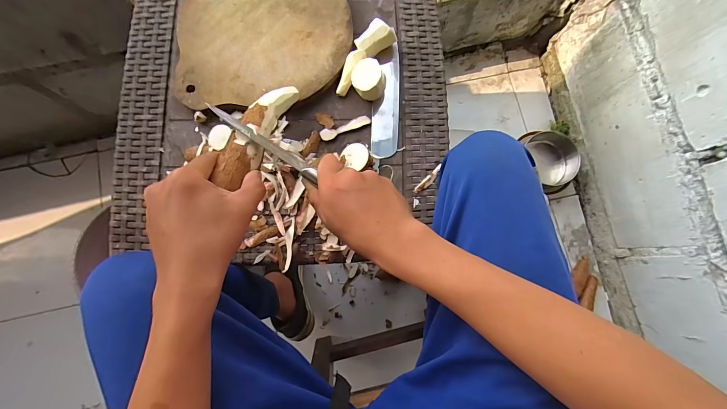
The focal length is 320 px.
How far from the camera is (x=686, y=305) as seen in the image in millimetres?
683

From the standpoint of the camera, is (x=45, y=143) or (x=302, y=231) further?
(x=45, y=143)

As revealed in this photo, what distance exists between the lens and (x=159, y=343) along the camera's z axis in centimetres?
22.3

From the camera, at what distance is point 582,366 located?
0.704 feet

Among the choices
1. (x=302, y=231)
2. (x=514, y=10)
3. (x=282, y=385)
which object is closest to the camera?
(x=282, y=385)

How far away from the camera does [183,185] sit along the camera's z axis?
24.1cm

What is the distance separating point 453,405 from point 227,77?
464mm

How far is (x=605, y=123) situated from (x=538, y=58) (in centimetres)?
29.2

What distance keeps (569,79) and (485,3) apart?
1.064 ft

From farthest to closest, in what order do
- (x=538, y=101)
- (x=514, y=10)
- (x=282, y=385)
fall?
(x=538, y=101)
(x=514, y=10)
(x=282, y=385)

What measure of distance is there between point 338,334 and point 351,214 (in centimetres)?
61.6

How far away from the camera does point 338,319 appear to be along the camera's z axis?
0.819 metres

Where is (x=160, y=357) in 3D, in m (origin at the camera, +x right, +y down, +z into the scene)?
(-0.141, 0.106, 0.222)

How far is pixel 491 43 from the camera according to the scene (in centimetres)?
91.7

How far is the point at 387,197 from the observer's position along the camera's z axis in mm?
295

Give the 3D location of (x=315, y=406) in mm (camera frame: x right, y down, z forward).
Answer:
(-48, 204, 323)

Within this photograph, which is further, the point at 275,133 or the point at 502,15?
the point at 502,15

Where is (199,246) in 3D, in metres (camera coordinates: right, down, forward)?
(-0.121, 0.031, 0.237)

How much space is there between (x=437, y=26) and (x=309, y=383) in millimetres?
502

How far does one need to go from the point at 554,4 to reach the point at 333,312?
959 millimetres

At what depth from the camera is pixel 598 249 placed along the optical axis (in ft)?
2.827

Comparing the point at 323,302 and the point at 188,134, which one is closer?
the point at 188,134

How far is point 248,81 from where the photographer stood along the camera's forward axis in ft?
1.409
